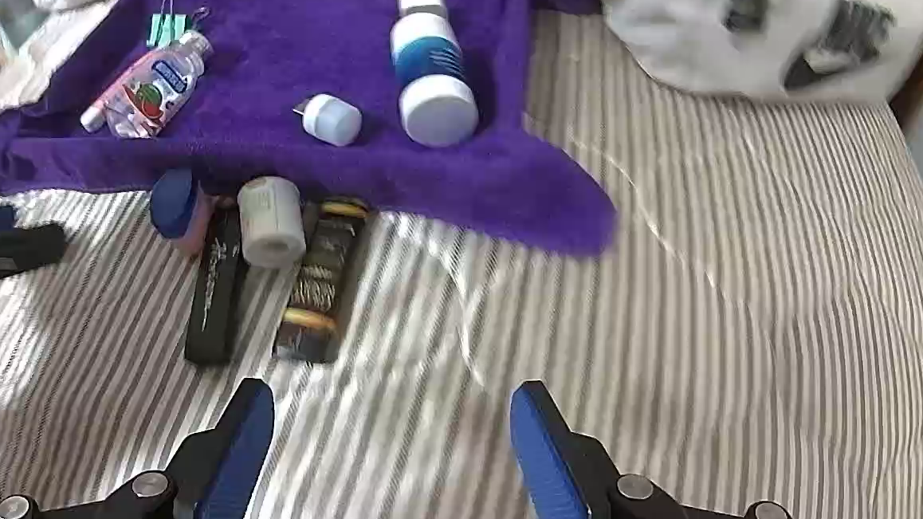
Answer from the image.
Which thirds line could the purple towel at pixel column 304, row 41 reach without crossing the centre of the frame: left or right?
left
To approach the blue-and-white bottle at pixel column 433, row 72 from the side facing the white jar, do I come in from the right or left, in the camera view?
left
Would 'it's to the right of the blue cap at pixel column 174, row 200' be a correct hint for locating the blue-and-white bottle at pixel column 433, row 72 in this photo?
yes
